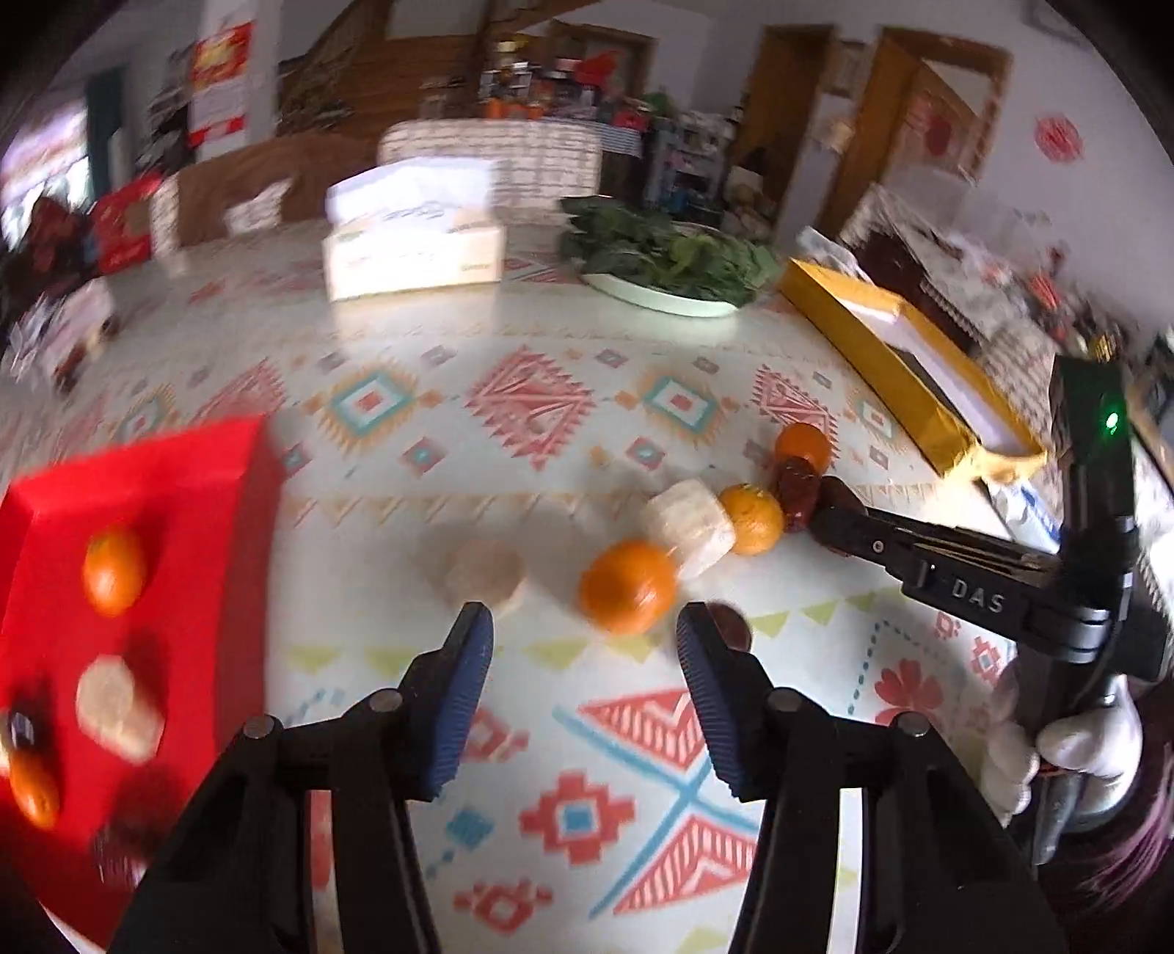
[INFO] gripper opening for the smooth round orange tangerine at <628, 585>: 3.6 centimeters
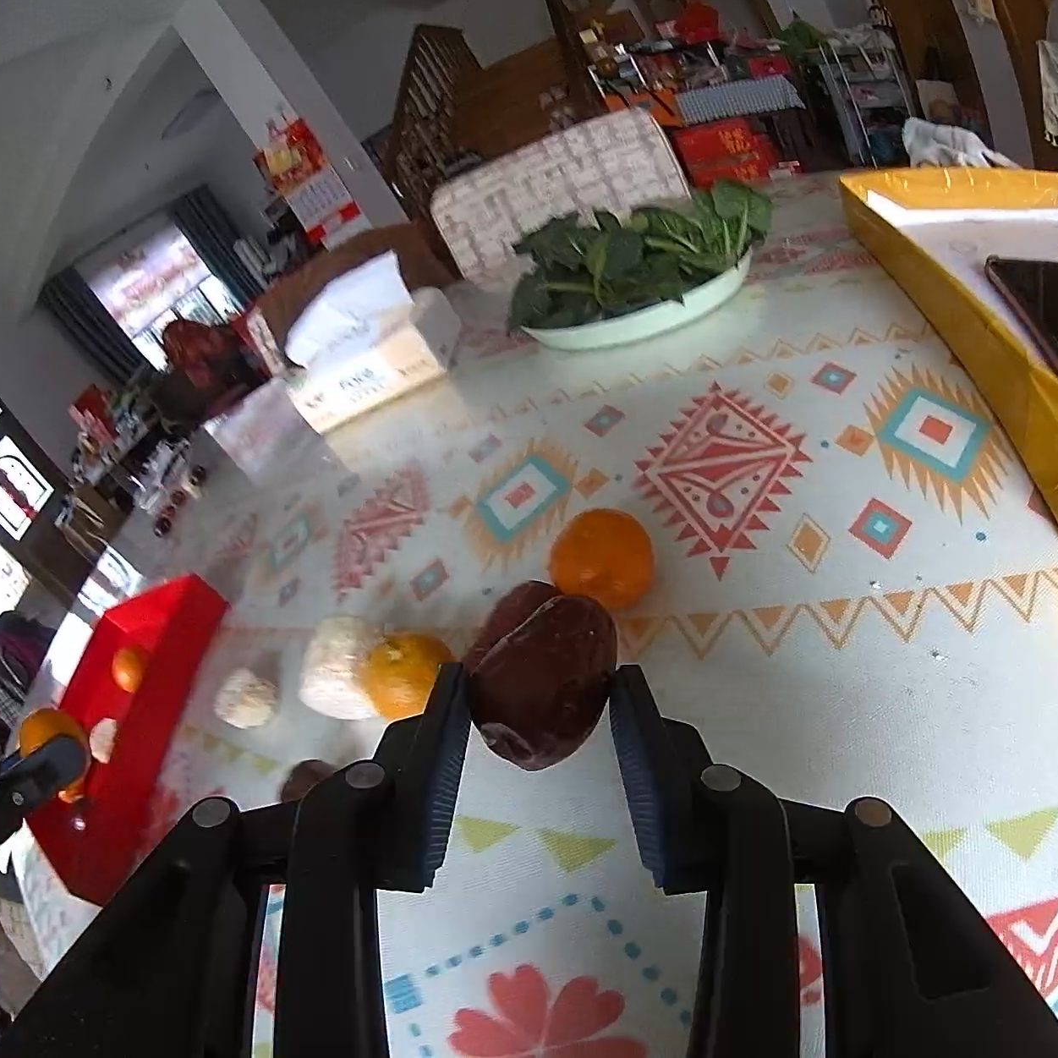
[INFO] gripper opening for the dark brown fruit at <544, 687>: 3.0 centimeters
